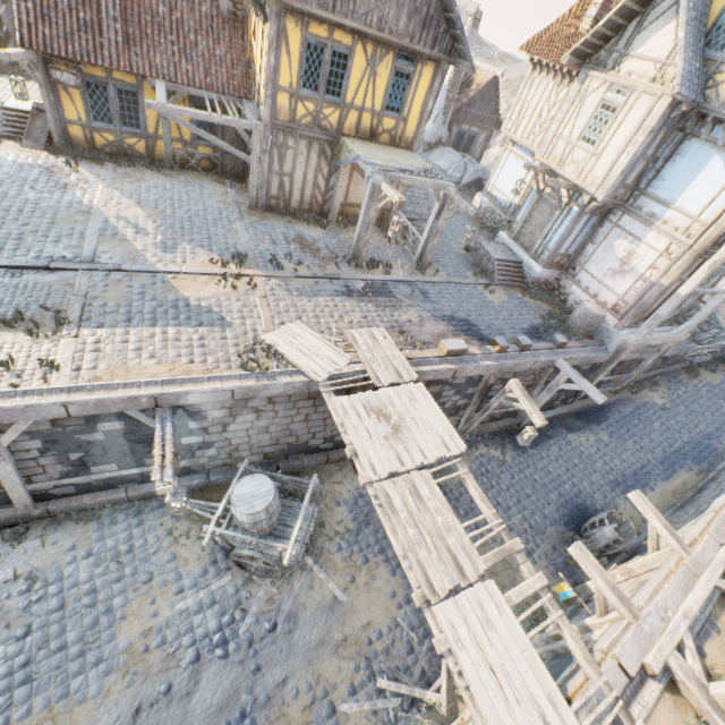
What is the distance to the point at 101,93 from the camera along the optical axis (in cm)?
1227

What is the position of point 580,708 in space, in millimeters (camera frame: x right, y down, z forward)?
(3142, 4986, 5223)

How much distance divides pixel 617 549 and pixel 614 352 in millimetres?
6616

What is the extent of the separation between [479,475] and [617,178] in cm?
1080

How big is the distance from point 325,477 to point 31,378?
689cm

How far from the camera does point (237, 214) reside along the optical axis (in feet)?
43.1

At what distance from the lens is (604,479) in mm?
13102

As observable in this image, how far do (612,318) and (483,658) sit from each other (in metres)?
12.4

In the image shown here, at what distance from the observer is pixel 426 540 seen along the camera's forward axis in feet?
20.4

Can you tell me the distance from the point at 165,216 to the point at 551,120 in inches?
630

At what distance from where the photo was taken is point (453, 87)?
2239 cm

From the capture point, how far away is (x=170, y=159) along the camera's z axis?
14.0 m

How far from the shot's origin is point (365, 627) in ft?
26.7

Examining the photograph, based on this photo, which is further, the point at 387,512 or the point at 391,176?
the point at 391,176

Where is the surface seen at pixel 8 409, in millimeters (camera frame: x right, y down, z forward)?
(-6020, 799, 6164)

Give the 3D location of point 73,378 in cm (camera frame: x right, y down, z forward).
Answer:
(-549, 31, 688)

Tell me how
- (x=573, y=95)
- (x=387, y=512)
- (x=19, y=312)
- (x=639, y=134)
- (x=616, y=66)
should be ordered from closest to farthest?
(x=387, y=512) < (x=19, y=312) < (x=639, y=134) < (x=616, y=66) < (x=573, y=95)

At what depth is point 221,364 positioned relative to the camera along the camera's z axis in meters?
8.09

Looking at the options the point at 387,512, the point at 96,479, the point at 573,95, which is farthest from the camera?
the point at 573,95

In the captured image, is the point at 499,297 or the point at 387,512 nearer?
the point at 387,512

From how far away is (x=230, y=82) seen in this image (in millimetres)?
13094

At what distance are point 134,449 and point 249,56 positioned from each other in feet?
45.6

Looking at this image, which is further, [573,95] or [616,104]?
[573,95]
